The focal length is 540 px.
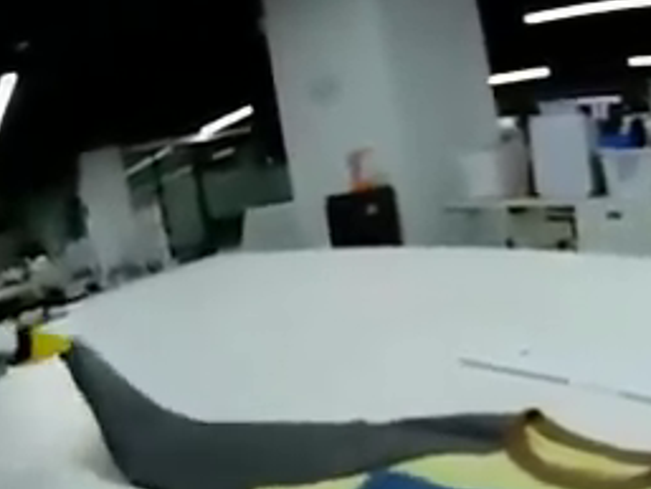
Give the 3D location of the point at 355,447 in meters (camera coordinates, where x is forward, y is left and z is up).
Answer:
(0.381, -0.022, -0.151)

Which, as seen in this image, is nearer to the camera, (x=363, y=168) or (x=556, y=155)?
(x=556, y=155)

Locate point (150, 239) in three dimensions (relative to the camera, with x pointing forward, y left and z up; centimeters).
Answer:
(570.1, 189.5, 12.7)

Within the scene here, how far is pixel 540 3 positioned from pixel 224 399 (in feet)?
17.676

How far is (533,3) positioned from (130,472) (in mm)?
5566

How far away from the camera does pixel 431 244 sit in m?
3.104

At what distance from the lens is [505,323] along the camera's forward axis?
0.633 meters

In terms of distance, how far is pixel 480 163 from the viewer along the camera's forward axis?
107.21 inches

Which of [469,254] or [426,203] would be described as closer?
[469,254]

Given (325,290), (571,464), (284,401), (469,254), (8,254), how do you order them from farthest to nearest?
(8,254) → (469,254) → (325,290) → (284,401) → (571,464)

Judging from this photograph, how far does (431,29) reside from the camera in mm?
3236

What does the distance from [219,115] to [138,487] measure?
5773 mm

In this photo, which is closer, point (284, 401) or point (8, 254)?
point (284, 401)

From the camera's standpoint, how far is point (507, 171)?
2665 mm

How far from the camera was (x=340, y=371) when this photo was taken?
0.563 metres

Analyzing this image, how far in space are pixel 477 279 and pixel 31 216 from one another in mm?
5202

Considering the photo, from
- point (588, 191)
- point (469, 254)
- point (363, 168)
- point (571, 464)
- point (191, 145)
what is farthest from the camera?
point (191, 145)

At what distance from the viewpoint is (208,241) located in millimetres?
5935

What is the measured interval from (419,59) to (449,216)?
99.7 centimetres

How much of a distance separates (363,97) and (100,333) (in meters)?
2.402

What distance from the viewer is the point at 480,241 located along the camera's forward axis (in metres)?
3.215

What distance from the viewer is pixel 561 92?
585.7 cm

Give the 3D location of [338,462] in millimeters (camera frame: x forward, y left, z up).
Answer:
(361, -8, -155)
